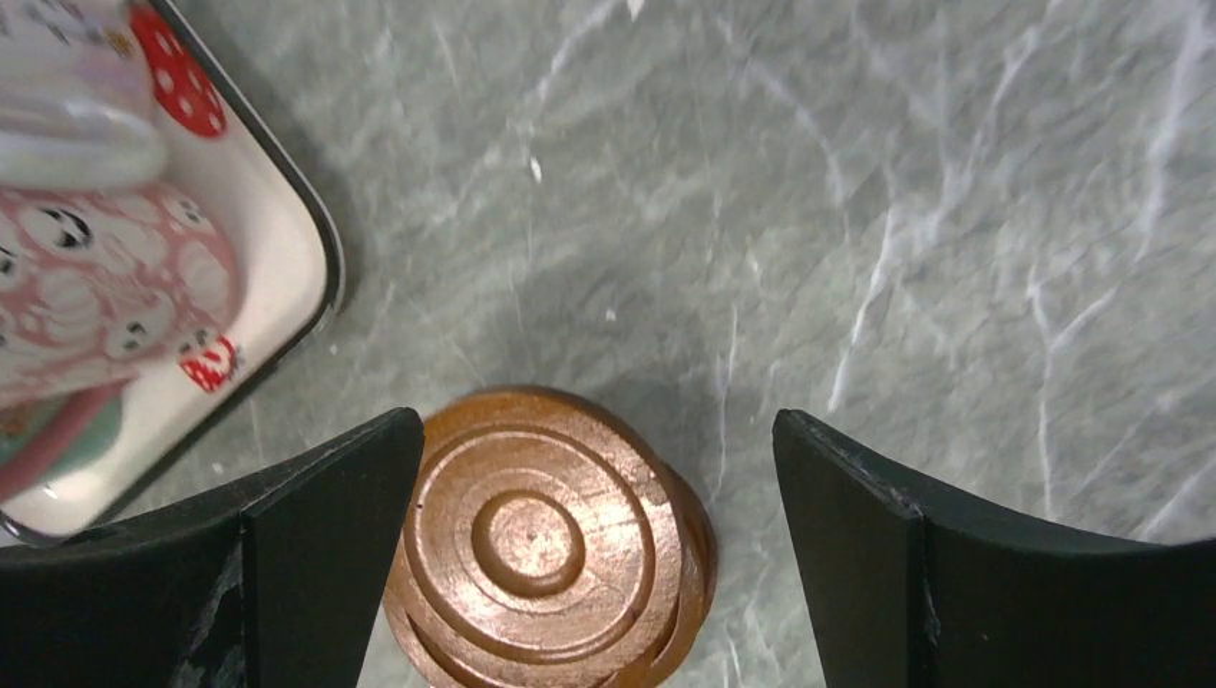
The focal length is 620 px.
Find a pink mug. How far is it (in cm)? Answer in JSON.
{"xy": [119, 285], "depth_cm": 23.0}
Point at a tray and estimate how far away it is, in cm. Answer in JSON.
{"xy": [234, 171], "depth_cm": 27.9}
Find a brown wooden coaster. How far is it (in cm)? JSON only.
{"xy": [551, 591], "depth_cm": 21.6}
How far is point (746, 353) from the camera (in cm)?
25.6
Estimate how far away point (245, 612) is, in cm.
8.0
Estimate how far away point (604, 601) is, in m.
0.21
